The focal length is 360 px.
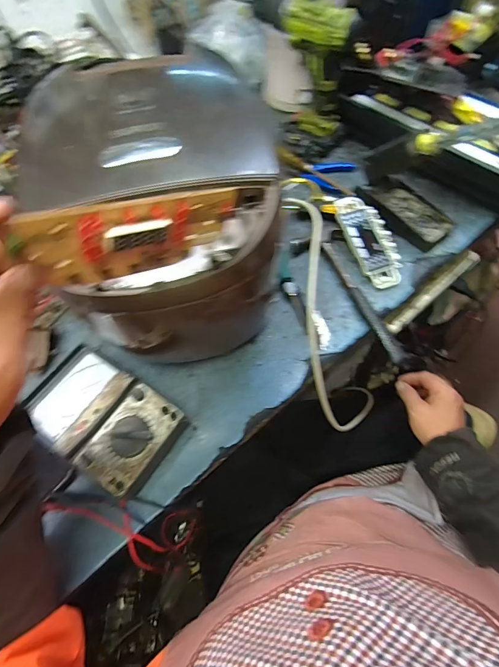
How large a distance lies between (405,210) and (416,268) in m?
0.118

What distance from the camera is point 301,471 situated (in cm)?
60.1

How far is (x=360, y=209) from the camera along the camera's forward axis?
1.864ft

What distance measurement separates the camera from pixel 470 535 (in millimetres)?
451

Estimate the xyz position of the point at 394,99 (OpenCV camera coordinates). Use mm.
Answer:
(278, -447, 681)

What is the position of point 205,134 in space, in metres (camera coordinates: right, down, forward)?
(-0.040, -0.184, 0.332)

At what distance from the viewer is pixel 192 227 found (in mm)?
271

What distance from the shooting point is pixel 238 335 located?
464 millimetres

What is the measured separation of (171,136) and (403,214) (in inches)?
16.78

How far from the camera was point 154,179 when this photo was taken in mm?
313

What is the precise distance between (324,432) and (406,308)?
260 mm

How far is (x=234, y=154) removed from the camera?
12.93 inches

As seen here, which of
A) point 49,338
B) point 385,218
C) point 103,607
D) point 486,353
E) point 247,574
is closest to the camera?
point 247,574

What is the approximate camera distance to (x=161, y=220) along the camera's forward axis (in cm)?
23.8

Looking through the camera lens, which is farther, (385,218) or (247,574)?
(385,218)

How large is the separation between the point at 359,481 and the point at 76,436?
0.456 m

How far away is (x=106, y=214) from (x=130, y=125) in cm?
16.2

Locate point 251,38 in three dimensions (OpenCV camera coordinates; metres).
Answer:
(0.005, -0.629, 0.764)

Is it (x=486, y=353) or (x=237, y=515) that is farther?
(x=486, y=353)

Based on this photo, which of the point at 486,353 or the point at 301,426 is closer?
the point at 301,426

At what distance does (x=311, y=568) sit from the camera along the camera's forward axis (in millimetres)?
277

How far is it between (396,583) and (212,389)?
0.928 feet

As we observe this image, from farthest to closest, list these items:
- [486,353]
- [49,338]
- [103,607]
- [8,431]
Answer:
[486,353]
[103,607]
[49,338]
[8,431]
